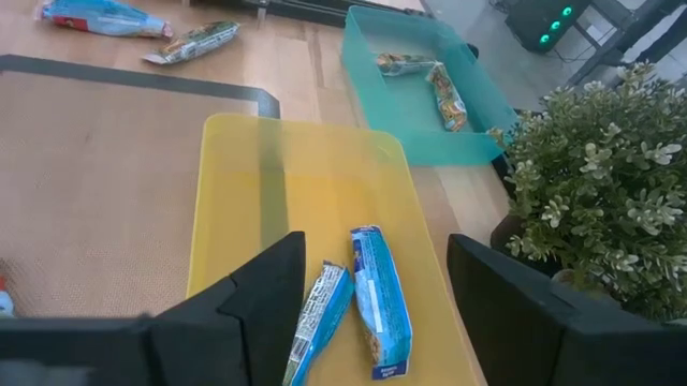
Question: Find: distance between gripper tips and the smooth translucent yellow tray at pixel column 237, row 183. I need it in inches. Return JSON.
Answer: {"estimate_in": 10.4}

